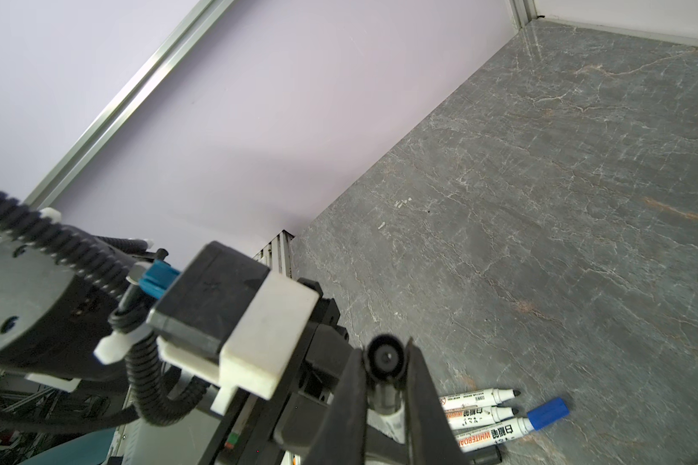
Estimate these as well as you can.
How far are the fingers' ends from the blue cap at (x=547, y=414)? Tell me briefly.
=> Measured from the fingertips, the blue cap at (x=547, y=414) is 0.254 metres away.
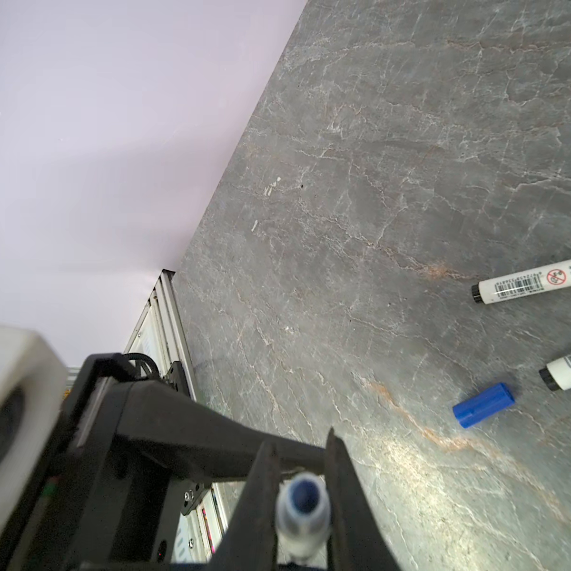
How far are the fingers' ends from the black cap at (x=543, y=371)? Tell me briefly.
=> Measured from the fingertips, the black cap at (x=543, y=371) is 0.161 metres away.
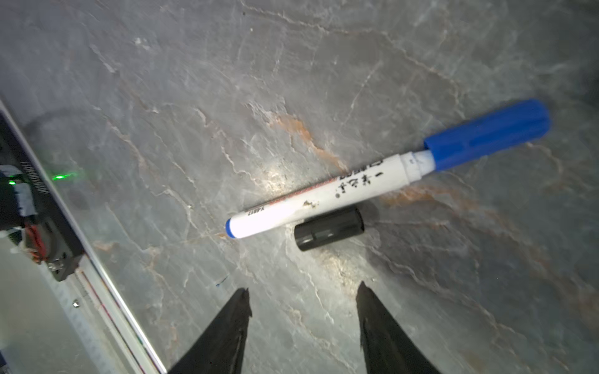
How far are the fingers' ends from the black cap at (x=338, y=225)? Tell me briefly.
=> Measured from the fingertips, the black cap at (x=338, y=225) is 0.036 metres away.
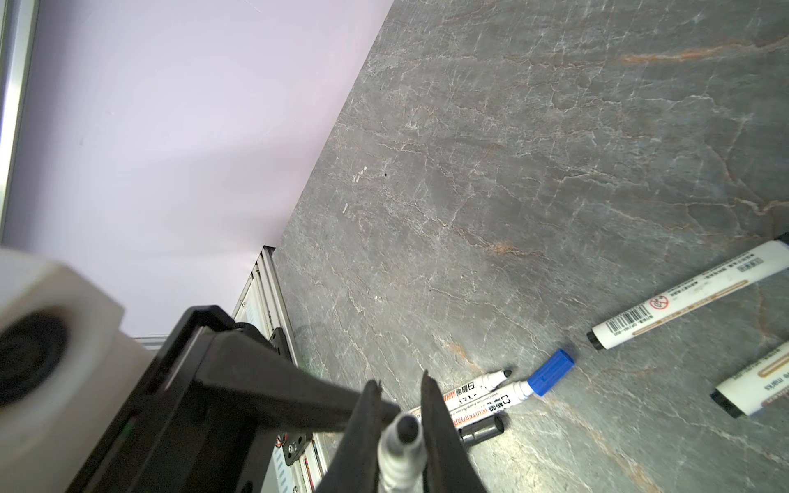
How far are the fingers' ends from the black cap at (x=719, y=397)? Tell me briefly.
=> Measured from the fingertips, the black cap at (x=719, y=397) is 0.181 metres away.
